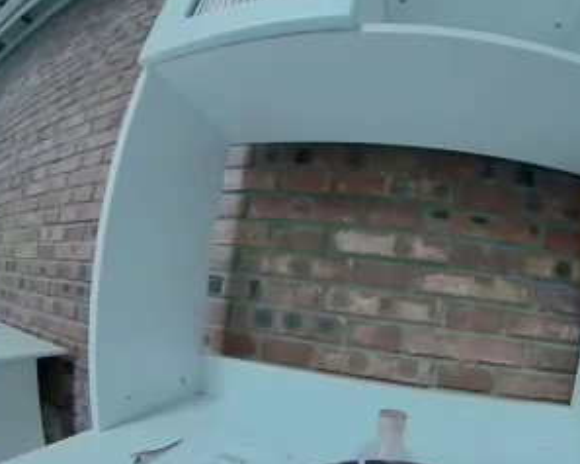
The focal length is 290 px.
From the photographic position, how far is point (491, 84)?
0.320m

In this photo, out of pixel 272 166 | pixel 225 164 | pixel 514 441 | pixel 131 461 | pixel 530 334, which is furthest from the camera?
pixel 272 166

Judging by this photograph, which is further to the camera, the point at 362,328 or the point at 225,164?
the point at 225,164

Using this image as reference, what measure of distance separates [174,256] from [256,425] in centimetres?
30.5

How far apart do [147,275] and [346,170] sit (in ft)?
1.357

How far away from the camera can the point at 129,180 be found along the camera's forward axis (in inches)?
16.13

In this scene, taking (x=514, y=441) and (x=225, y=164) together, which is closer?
(x=514, y=441)

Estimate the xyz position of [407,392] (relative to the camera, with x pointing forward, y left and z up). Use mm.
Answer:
(398, -186, -255)

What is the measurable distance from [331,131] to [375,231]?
7.86 inches

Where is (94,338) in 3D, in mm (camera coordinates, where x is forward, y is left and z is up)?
(347, 261, -121)

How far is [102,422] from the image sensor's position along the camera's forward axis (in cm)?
32.6

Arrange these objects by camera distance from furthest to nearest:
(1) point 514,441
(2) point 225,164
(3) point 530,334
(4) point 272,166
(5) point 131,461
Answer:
(4) point 272,166 > (2) point 225,164 > (3) point 530,334 > (1) point 514,441 > (5) point 131,461

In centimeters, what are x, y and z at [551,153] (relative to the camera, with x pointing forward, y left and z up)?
(38.5, -41.2, 16.3)

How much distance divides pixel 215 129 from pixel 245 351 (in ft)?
1.447

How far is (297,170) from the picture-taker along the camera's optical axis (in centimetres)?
64.8

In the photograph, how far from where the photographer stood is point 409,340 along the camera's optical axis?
48.5cm

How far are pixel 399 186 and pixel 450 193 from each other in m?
0.100

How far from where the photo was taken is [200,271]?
0.548 meters

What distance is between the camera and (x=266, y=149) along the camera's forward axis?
688mm

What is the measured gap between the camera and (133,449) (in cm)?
28.7

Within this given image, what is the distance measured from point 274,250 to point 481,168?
1.472ft

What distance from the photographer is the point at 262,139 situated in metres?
0.606

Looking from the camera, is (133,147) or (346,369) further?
(346,369)
